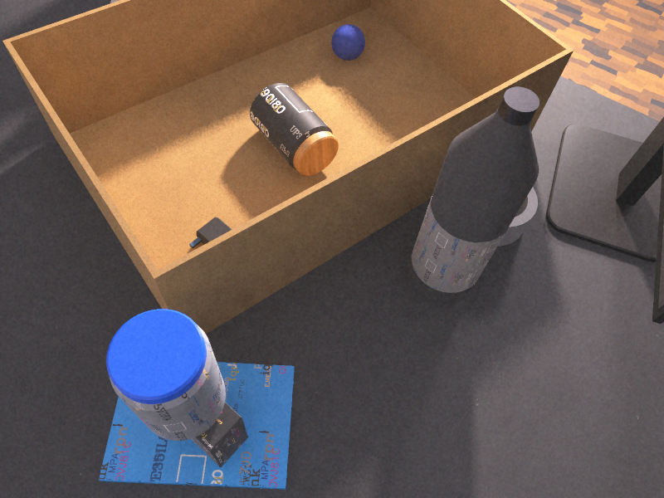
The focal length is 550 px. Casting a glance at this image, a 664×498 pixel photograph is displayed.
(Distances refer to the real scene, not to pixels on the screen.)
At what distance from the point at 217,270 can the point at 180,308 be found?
0.059 meters

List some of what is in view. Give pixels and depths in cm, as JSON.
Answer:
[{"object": "ball", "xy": [348, 42], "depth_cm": 88.7}, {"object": "bottle", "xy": [475, 201], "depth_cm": 51.5}, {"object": "jar", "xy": [294, 129], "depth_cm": 74.5}]

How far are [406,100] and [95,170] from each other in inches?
19.24

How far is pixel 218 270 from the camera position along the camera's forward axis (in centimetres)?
57.0

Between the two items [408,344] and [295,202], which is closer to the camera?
[295,202]

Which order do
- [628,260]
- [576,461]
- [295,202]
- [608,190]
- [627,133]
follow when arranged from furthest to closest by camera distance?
[627,133]
[608,190]
[628,260]
[576,461]
[295,202]

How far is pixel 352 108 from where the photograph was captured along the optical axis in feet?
2.864

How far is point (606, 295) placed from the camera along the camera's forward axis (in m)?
0.722

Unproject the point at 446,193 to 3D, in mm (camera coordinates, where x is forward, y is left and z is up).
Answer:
(539, -113, 54)

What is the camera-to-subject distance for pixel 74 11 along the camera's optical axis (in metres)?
0.964

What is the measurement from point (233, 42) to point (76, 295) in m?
0.464

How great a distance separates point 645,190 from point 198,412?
2.175 feet

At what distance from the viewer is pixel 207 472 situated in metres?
0.573

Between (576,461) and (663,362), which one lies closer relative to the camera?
(576,461)

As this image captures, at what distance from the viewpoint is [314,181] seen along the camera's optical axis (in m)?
0.792

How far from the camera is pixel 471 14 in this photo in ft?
2.697

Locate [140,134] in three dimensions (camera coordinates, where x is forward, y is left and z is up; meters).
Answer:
(0.819, 0.287, 0.171)

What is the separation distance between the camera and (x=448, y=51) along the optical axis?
2.953ft
